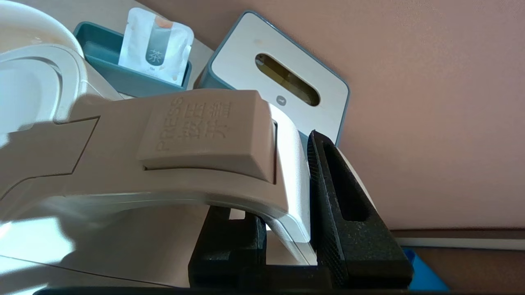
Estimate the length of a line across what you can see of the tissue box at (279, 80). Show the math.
Actual span ≈ 16.5 cm
Edges: (220, 45), (344, 119)
Apparent span = sqrt((344 - 220)^2 + (119 - 45)^2) = 144 px
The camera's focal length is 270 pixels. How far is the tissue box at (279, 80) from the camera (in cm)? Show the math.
Depth = focal length * actual span / apparent span = 270 * 16.5 / 144 = 30.9 cm
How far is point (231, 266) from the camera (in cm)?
7.1
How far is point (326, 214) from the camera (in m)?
0.083
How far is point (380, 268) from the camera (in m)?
0.067
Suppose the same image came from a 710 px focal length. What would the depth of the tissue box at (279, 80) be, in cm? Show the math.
Depth = focal length * actual span / apparent span = 710 * 16.5 / 144 = 81.4 cm
